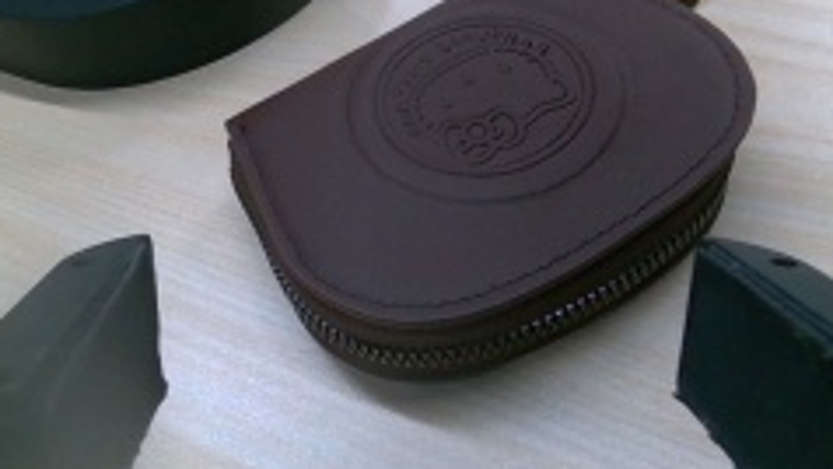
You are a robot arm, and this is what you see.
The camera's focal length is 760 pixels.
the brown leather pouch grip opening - 4.2 inches.
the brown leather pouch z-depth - 6.1 inches.
